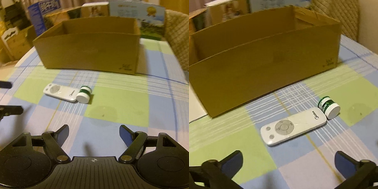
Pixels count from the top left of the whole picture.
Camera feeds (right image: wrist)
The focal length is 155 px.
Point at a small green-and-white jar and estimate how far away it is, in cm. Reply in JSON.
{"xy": [330, 107], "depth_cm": 26.3}
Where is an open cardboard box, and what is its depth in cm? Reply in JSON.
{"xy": [261, 66], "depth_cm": 27.0}
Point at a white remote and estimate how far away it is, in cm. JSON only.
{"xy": [294, 126], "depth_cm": 25.5}
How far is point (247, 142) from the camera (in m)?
0.257
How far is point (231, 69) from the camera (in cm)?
24.2
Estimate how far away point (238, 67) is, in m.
0.247
